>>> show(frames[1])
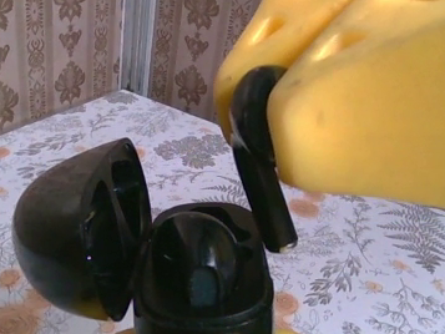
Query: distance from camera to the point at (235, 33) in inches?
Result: 31.3 inches
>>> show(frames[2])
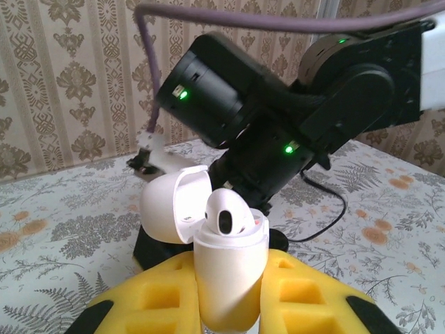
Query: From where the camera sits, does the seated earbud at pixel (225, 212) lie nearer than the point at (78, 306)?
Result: Yep
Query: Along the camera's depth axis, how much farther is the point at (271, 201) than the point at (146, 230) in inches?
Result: 16.9 inches
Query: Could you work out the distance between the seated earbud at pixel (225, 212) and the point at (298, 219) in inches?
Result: 16.9 inches
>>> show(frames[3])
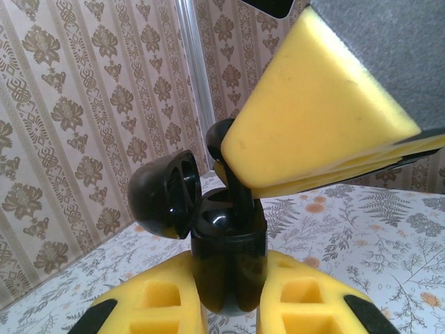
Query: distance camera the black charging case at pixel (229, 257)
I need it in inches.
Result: 2.5 inches
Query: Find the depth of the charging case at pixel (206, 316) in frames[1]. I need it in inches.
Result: 2.4 inches
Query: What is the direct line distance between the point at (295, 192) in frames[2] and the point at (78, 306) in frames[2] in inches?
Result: 15.8 inches
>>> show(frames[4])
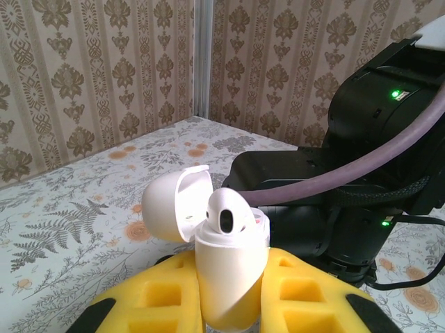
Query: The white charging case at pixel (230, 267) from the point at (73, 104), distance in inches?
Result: 24.9 inches
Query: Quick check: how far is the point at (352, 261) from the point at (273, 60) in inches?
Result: 26.4 inches
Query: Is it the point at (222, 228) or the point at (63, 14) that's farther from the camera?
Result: The point at (63, 14)
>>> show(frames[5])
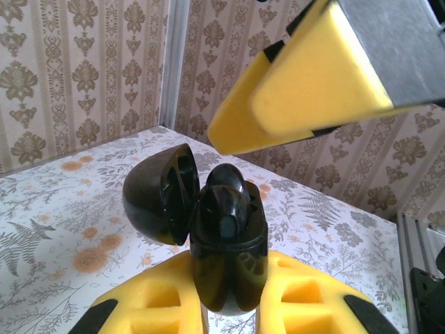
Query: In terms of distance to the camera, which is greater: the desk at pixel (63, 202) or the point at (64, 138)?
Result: The point at (64, 138)
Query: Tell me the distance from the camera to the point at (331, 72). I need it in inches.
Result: 3.1 inches
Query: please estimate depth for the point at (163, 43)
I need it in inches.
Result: 30.9 inches
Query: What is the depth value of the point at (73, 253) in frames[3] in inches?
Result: 23.9 inches
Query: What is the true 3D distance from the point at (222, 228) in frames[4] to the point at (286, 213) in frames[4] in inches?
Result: 3.8 inches
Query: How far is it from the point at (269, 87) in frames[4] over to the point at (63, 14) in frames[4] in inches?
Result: 20.6 inches
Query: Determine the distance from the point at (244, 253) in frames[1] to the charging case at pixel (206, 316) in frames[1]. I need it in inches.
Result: 0.7 inches
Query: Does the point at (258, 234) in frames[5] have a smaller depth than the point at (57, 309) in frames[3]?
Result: Yep
